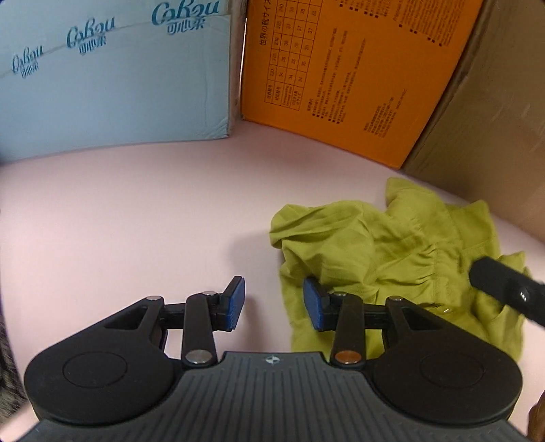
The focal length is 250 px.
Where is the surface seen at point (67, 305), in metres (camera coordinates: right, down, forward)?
(-0.165, 0.063, 0.145)

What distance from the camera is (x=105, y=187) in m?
0.206

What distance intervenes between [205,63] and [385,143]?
0.194 metres

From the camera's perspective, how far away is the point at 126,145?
9.21 inches

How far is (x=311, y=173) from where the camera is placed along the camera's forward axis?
0.803 ft

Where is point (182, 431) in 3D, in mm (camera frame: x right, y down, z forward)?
(-18, 41, 36)

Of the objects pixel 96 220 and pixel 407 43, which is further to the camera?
pixel 96 220

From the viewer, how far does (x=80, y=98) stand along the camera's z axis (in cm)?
16.7

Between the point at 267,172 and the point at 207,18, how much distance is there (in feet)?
0.494

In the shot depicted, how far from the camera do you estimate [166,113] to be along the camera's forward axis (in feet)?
0.679

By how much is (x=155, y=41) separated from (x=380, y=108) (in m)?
0.210

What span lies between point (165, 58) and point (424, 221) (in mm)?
255

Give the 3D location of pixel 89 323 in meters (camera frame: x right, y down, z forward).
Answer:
(-0.138, 0.072, 0.143)

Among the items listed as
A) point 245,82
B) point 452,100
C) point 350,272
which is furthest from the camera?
point 245,82

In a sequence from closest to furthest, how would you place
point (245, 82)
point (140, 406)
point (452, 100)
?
point (140, 406) < point (452, 100) < point (245, 82)

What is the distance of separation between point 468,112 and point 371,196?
13.7cm

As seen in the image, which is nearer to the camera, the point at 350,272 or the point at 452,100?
the point at 350,272

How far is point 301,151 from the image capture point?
259mm

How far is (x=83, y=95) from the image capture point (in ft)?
0.544

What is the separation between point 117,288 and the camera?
16.2cm

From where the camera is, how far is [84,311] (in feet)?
0.481

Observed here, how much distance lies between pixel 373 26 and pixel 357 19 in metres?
0.014

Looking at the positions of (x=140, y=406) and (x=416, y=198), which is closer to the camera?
(x=140, y=406)
